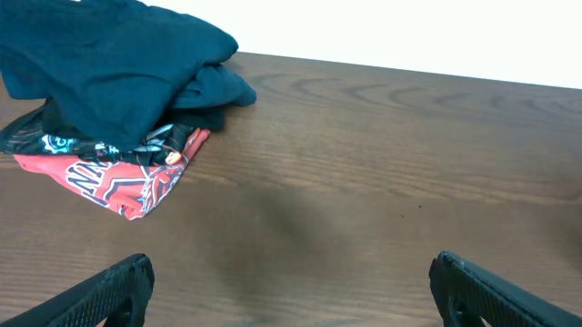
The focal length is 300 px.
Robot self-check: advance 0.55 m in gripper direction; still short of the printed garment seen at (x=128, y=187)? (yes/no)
No.
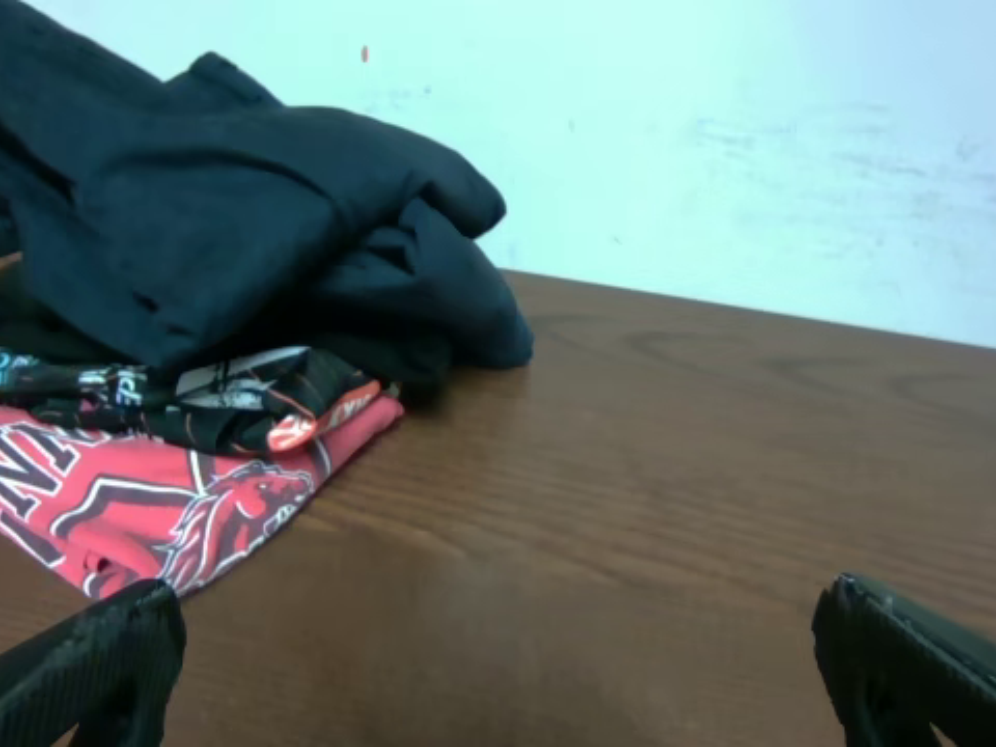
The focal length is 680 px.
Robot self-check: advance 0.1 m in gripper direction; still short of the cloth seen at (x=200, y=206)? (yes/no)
Yes.
